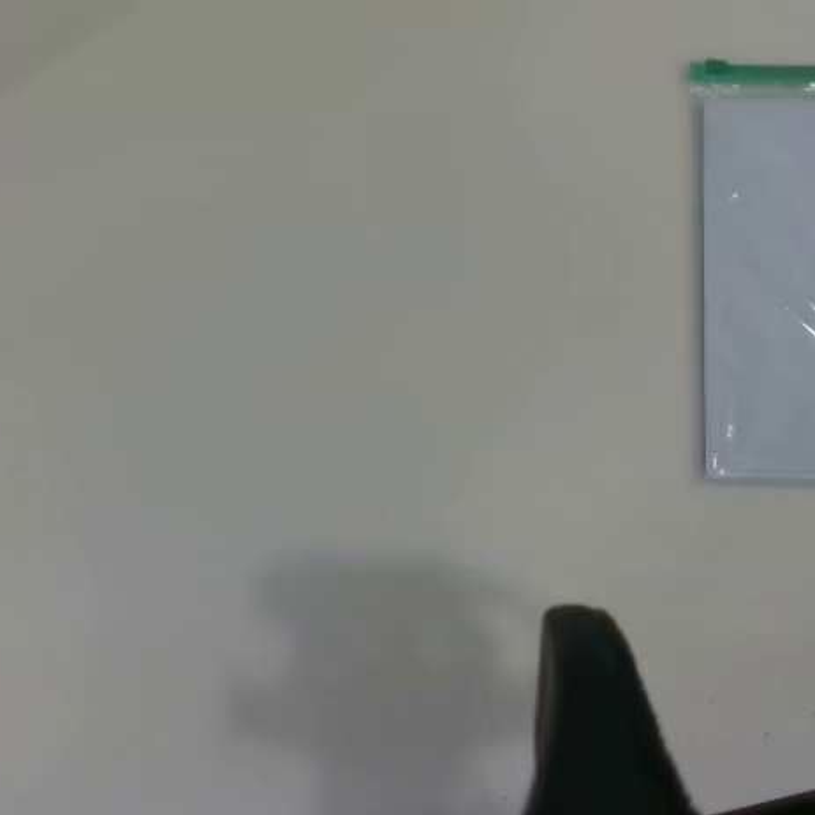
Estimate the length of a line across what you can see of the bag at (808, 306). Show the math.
True size ≈ 22.9 cm
Opposite edges: (808, 67), (808, 481)
Size in the image = 481 - 67 = 414 px
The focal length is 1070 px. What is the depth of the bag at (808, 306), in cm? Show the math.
Distance = focal length × true size / size in the image = 1070 × 22.9 / 414 = 59.2 cm
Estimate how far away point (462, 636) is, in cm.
57.8
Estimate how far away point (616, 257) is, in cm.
59.6
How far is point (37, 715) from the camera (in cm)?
58.7
